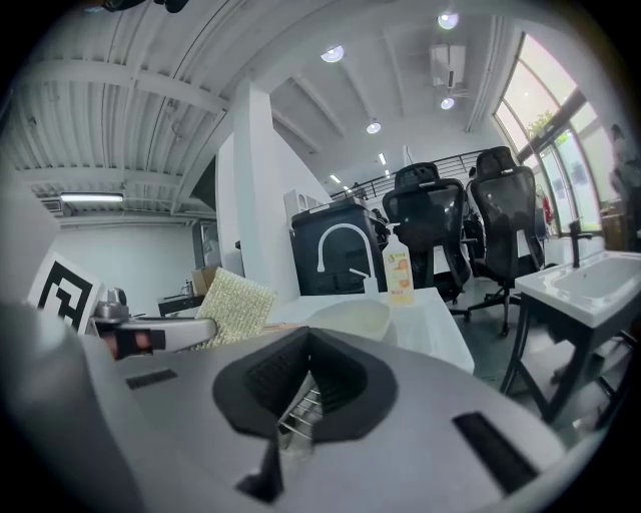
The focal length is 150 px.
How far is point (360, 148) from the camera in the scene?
492.8 centimetres

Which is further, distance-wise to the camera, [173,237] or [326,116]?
[326,116]

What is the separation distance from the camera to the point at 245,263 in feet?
2.746

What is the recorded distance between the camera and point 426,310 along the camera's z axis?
0.410 metres

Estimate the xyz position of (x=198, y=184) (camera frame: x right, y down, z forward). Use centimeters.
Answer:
(-197.3, -122.4, 210.9)

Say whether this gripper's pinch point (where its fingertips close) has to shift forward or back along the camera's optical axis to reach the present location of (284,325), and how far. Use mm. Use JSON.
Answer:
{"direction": "forward", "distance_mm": 406}

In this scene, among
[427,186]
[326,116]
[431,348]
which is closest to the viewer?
[431,348]

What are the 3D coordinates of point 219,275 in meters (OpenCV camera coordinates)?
(-0.122, 0.025, 0.179)

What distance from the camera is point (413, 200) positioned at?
2.503 feet

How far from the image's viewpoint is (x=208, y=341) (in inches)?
5.55

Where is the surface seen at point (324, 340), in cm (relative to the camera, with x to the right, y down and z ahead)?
(0.7, 5.5, 9.1)

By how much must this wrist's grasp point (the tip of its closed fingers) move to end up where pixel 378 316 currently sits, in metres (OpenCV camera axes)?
(0.240, 0.164, 0.393)

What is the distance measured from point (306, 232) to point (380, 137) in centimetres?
604.6

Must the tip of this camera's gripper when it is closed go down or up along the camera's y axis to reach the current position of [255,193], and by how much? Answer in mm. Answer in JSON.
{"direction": "up", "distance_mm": 392}

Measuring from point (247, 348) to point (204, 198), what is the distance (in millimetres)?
3214

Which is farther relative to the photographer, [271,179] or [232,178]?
[232,178]

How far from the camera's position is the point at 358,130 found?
4.614 meters

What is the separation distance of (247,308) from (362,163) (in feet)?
21.443

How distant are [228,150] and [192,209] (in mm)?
1949

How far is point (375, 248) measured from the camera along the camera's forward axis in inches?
34.23

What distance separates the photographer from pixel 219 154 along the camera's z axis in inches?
59.33

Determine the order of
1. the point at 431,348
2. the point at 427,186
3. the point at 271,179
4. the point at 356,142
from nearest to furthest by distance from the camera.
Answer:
the point at 431,348 < the point at 427,186 < the point at 271,179 < the point at 356,142

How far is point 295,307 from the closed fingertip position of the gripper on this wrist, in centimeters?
66.9

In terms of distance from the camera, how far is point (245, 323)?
0.551ft

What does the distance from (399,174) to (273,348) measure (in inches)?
41.87

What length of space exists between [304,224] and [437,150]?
6.265 m
